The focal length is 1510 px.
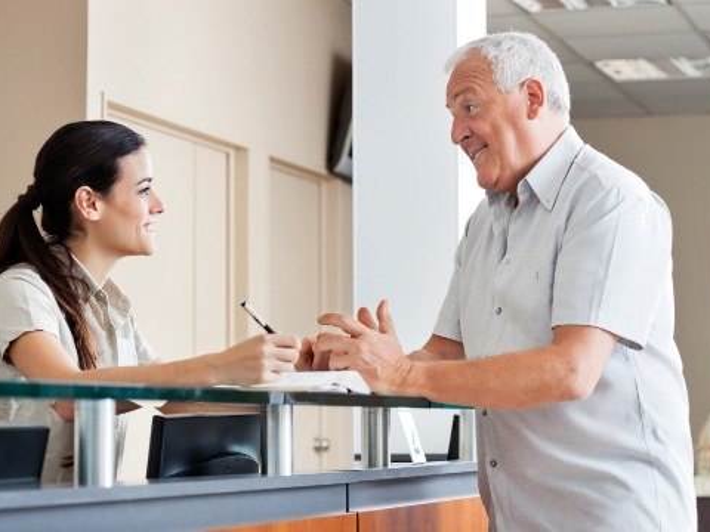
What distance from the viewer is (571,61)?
9.48m

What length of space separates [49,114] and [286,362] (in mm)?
3452

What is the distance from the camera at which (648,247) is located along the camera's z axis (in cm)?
239

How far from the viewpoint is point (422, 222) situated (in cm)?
505

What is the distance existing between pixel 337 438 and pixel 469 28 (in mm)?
3610

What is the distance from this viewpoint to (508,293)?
2466 millimetres

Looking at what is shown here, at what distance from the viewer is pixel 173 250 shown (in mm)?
6633

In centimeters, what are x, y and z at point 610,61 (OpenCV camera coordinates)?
(160, -129, 951)

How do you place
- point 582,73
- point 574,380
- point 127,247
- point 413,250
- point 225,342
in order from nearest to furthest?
point 574,380 < point 127,247 < point 413,250 < point 225,342 < point 582,73

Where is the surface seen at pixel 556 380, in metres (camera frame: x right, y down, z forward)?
(0.30, 0.17, 2.25)

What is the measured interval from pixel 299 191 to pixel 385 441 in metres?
5.16

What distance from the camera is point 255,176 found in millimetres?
7264

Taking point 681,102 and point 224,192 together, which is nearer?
point 224,192

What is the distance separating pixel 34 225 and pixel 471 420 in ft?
3.68

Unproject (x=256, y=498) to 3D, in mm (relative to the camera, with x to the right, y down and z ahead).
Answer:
(-148, 350, 2267)

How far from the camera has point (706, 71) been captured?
9.78 metres

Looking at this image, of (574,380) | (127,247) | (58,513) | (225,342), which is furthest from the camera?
(225,342)

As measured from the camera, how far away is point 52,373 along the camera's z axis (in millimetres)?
2654

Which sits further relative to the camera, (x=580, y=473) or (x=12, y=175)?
(x=12, y=175)

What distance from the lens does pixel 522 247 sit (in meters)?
2.50

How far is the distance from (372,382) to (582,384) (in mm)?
347

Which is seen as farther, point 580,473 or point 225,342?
point 225,342

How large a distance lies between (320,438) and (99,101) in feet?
9.99
